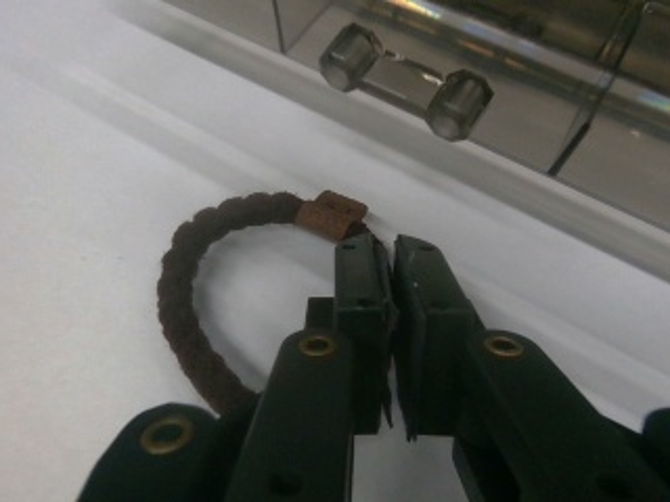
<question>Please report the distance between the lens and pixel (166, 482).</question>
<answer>1.9 in</answer>
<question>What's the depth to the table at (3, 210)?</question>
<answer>5.4 in</answer>
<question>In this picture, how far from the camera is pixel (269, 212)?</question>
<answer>4.0 in</answer>
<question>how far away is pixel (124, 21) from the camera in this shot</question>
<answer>6.8 in</answer>
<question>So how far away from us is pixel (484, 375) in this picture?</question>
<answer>2.5 in</answer>
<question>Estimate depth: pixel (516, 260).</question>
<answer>5.0 in</answer>
